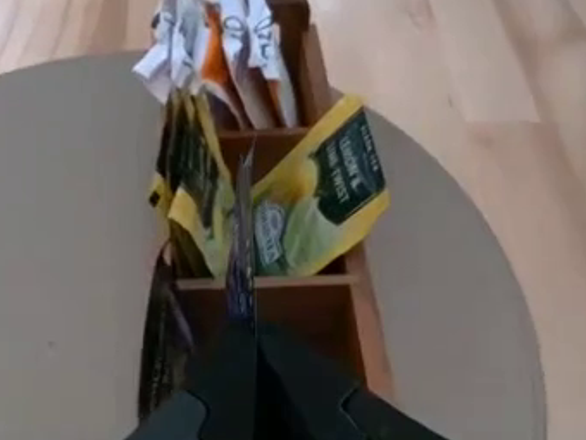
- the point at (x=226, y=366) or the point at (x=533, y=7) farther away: point at (x=533, y=7)
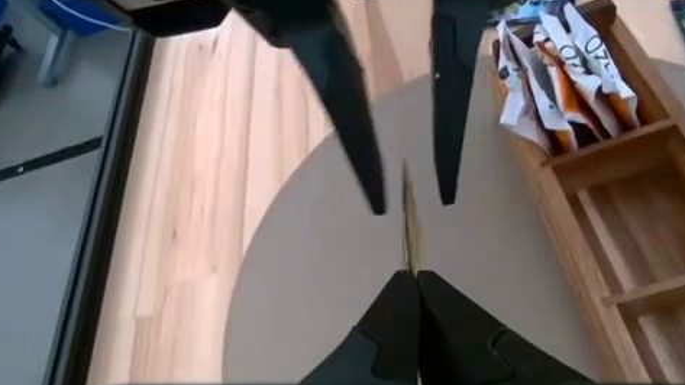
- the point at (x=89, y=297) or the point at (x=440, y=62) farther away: point at (x=89, y=297)
